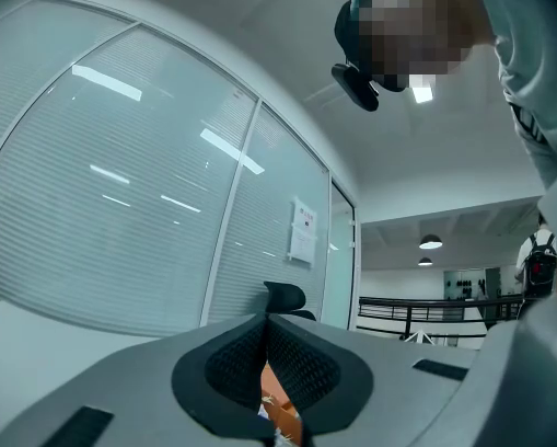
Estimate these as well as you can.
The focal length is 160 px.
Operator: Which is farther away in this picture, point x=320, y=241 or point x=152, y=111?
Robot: point x=320, y=241
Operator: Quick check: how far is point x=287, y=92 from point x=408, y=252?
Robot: approximately 6.57 m
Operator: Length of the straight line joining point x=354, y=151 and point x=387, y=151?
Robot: approximately 0.69 m
